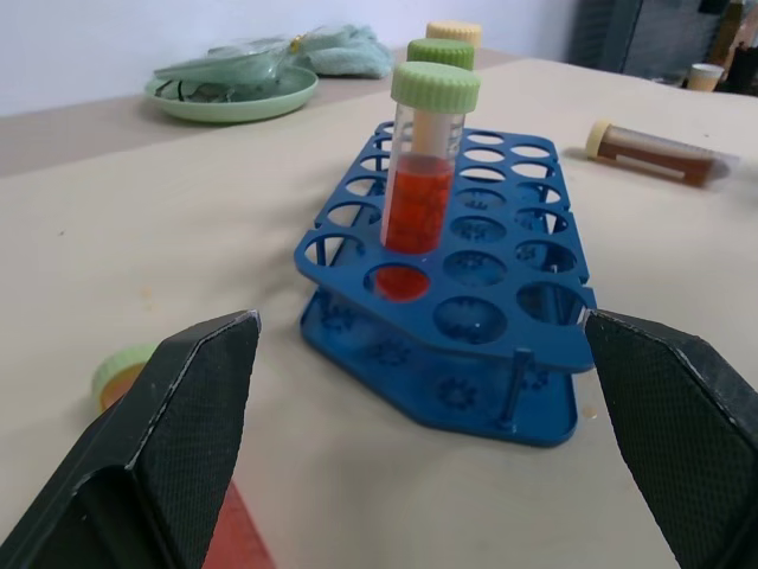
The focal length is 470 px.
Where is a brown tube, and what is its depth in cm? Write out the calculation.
Pixel: (693, 165)
Opposite edges: (656, 173), (665, 139)
Size in the image = sqrt((665 - 656)**2 + (173 - 139)**2) = 35 px
Real size ~ 2.9 cm
Distance from the camera = focal length * real size / size in the image = 470 * 2.9 / 35 = 38.9 cm
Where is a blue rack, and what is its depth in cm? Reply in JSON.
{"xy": [477, 356], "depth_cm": 16.4}
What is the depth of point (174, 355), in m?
0.072
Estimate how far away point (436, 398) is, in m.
0.193
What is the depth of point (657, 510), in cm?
7.6
